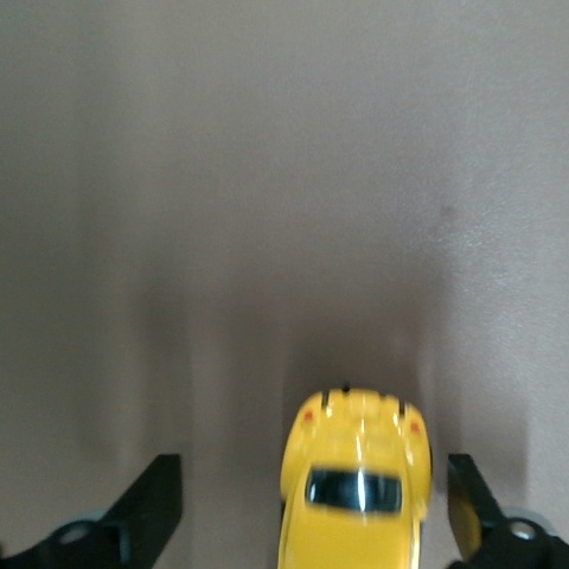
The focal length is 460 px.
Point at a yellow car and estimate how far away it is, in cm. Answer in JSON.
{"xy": [357, 461], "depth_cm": 12.5}
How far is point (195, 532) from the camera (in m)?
0.159
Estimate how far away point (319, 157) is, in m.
0.153
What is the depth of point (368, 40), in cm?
15.1
